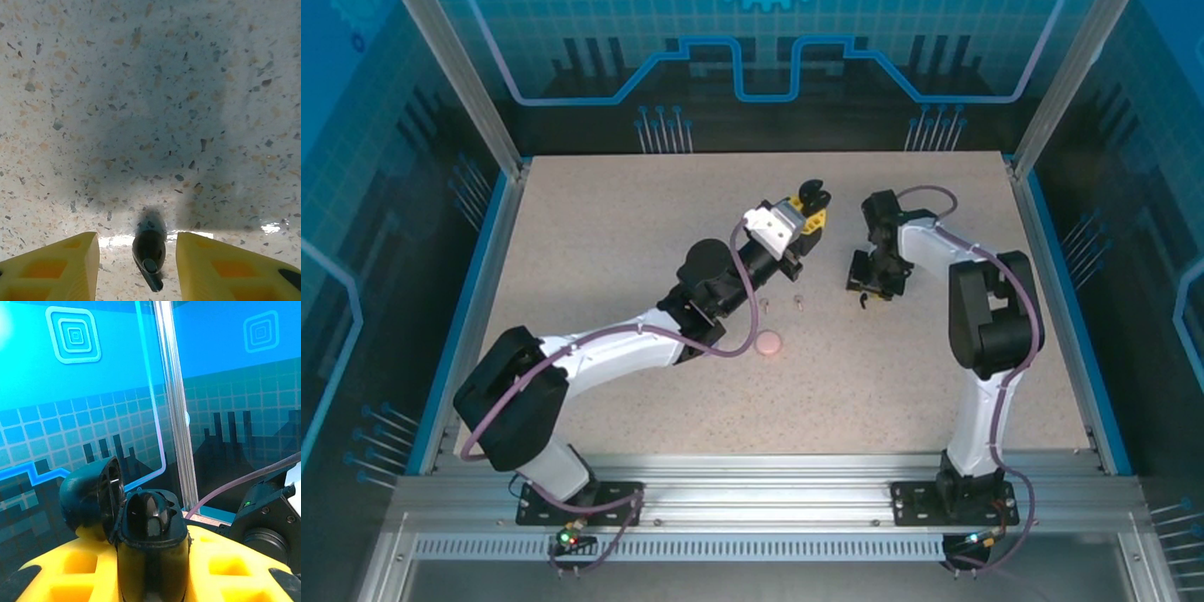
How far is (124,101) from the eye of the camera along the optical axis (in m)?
0.087

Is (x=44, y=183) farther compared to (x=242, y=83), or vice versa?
(x=44, y=183)

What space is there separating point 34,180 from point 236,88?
0.285 feet

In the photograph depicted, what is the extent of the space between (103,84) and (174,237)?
0.222 feet

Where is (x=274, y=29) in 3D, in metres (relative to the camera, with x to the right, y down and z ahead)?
(0.037, -0.036, 0.076)

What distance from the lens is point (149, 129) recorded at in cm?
9.0

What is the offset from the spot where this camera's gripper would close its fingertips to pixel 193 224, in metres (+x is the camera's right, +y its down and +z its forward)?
(0.022, -0.006, 0.007)

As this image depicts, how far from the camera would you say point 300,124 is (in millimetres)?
83

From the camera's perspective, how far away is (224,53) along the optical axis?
3.11 inches

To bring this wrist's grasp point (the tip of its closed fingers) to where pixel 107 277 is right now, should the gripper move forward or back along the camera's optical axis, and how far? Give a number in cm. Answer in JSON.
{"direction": "forward", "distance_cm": 2.2}

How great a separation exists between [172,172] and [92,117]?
3.6 centimetres

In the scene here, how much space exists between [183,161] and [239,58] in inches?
1.53

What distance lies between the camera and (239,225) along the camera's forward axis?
0.098 m

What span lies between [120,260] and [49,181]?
0.047 metres

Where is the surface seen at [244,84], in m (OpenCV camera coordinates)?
(0.030, -0.021, 0.081)

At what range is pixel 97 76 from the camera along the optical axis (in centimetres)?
8.6

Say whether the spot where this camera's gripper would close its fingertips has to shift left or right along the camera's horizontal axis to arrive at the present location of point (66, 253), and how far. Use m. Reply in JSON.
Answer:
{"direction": "left", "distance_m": 0.020}

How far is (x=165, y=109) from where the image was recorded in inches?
3.41

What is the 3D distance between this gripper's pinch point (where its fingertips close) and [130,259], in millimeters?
22

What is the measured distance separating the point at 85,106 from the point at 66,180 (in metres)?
0.033

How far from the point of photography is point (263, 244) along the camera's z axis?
9.9cm

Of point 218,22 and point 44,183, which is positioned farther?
point 44,183

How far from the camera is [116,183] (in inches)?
3.86

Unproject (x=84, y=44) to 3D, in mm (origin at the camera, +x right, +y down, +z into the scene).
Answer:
(-23, -36, 83)
